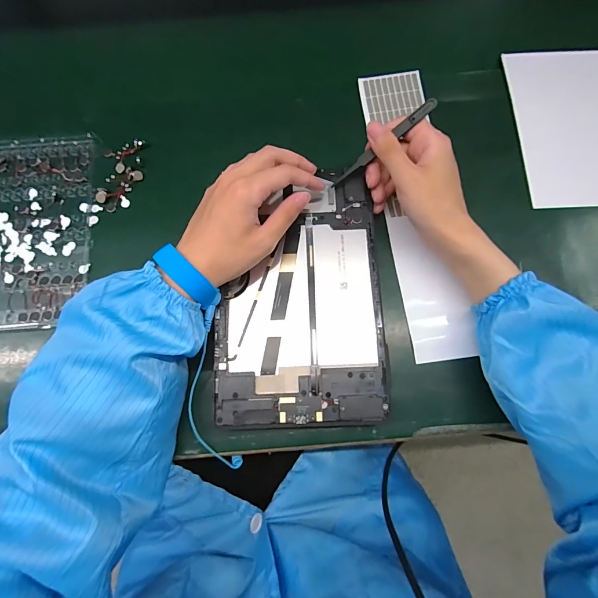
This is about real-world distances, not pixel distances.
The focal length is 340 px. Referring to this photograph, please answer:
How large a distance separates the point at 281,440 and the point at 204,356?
0.10 meters

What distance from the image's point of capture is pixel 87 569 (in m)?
0.23

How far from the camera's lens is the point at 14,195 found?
366 mm

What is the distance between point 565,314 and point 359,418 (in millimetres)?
178

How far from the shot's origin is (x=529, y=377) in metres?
0.26

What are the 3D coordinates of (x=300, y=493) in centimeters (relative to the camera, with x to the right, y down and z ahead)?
(0.2, 24.0, 42.0)

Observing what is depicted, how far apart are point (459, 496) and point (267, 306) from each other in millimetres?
1021

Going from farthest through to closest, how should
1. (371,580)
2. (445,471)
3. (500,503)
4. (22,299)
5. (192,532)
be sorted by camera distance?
(445,471), (500,503), (192,532), (22,299), (371,580)

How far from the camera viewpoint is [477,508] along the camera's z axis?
0.96m

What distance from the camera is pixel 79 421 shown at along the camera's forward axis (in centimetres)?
24.0

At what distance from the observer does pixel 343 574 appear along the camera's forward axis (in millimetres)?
271

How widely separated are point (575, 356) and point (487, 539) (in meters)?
0.95

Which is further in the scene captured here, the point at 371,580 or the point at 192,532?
the point at 192,532

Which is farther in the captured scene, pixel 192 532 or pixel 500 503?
pixel 500 503

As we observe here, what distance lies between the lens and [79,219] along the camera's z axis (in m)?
0.36

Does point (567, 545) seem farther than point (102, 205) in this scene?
No

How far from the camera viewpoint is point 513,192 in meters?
0.36

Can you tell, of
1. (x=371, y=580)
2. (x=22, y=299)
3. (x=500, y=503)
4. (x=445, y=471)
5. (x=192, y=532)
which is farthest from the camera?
(x=445, y=471)

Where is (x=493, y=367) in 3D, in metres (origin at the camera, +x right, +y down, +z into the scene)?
(0.160, 0.056, 0.280)

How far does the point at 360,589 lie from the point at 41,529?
9.15 inches

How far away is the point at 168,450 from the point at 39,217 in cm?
27.7

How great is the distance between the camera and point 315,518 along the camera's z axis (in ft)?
1.34

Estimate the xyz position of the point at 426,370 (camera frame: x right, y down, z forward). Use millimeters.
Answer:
(119, 67, 318)
